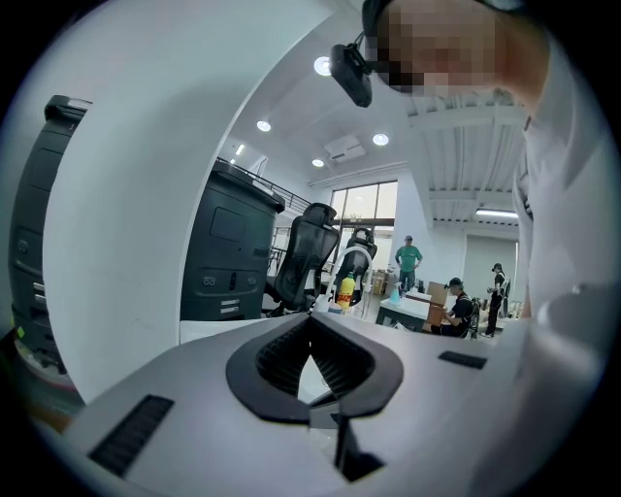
pixel (x=360, y=174) distance to camera (metres): 5.61
Distance (pixel (x=344, y=236), pixel (x=235, y=141)) (metres): 6.07
depth reading for pixel (x=236, y=188) (metres): 0.58
pixel (x=317, y=236)/pixel (x=179, y=273) farther from lens: pixel (x=317, y=236)
less depth (pixel (x=344, y=236) vs pixel (x=256, y=134)): pixel (x=256, y=134)
